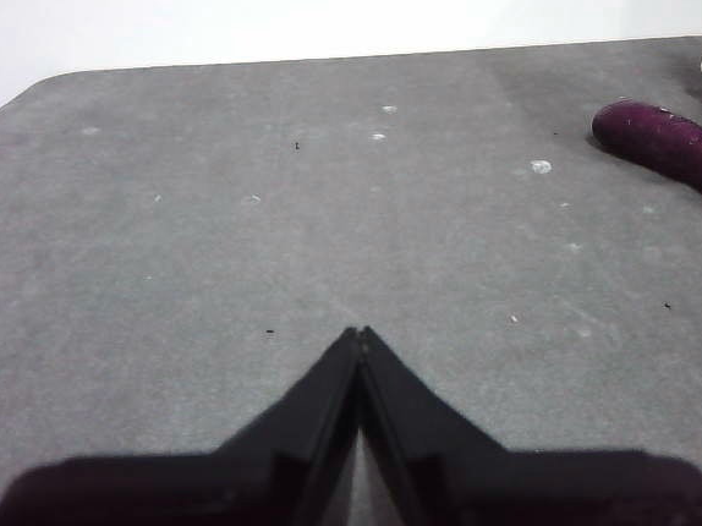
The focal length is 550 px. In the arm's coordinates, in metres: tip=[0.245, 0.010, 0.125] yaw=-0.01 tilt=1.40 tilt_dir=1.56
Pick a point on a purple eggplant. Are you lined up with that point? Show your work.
Purple eggplant: pixel (643, 133)
Where the gripper would land if lowered vertically: below the image
Error right in the image ≈ 0.217 m
Error up in the image ≈ 0.312 m
Image right, in the arm's axes = (cos(yaw), sin(yaw)) = (cos(-0.01), sin(-0.01)) = (1.000, -0.010)
Image up, in the arm's axes = (-sin(yaw), cos(yaw)) = (0.010, 1.000)
Move = error right × image right + error up × image up = 0.217 × (1.000, -0.010) + 0.312 × (0.010, 1.000) = (0.220, 0.310) m
Goal = tip + move = (0.245, 0.010) + (0.220, 0.310) = (0.465, 0.320) m
Length of the move = √(0.220² + 0.310²) = 0.380 m
Lined up (within 0.02 m)? 0.380 ≥ 0.02, so no
